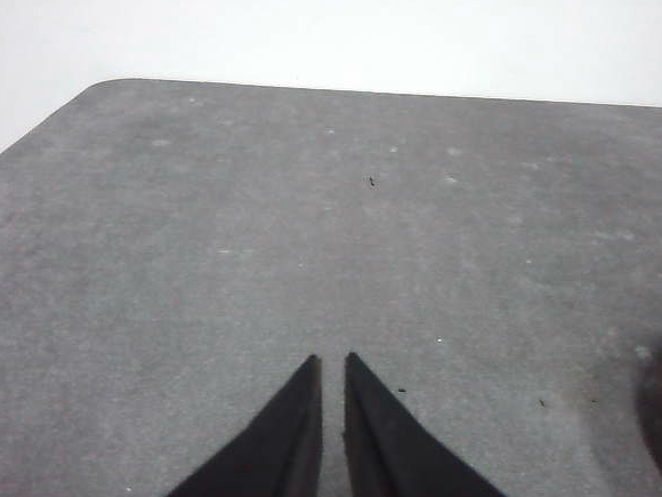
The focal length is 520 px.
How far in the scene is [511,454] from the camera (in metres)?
0.24

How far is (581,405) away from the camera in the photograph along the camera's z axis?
271 mm

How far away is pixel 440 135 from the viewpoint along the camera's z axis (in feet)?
1.94

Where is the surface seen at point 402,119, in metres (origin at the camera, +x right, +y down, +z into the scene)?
(0.087, -0.157, 0.630)

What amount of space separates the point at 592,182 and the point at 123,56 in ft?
1.93

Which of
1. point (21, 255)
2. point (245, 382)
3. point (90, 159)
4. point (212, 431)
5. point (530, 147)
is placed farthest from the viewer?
point (530, 147)

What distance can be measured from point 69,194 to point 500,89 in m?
0.56

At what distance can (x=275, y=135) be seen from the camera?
566 millimetres

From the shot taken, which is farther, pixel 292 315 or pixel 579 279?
pixel 579 279

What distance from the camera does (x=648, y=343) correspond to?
12.36 inches

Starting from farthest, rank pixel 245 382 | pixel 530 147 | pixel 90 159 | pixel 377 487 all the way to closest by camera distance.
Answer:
pixel 530 147 > pixel 90 159 > pixel 245 382 > pixel 377 487

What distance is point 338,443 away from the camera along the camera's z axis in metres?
0.24

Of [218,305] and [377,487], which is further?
[218,305]

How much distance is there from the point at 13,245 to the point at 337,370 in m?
0.25

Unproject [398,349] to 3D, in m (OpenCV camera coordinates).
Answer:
(0.039, 0.058, 0.299)

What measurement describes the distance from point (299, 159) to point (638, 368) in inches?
13.38

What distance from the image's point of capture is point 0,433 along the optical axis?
0.791ft

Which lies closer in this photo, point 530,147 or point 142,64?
point 530,147

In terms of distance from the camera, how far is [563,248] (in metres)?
0.40

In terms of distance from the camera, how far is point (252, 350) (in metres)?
0.29

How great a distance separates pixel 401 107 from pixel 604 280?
14.87 inches

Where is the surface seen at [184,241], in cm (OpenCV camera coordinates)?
(-10.8, -0.5, 38.2)

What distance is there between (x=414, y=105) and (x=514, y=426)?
500mm
